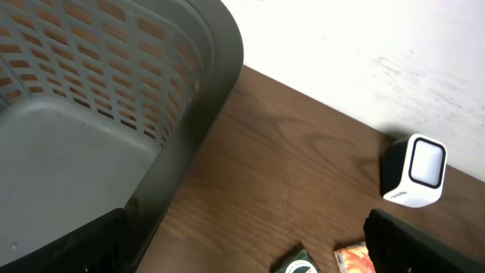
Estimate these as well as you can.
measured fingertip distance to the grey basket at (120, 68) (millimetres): 229
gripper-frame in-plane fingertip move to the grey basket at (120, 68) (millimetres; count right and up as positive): -129, 24
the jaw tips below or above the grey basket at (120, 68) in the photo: below
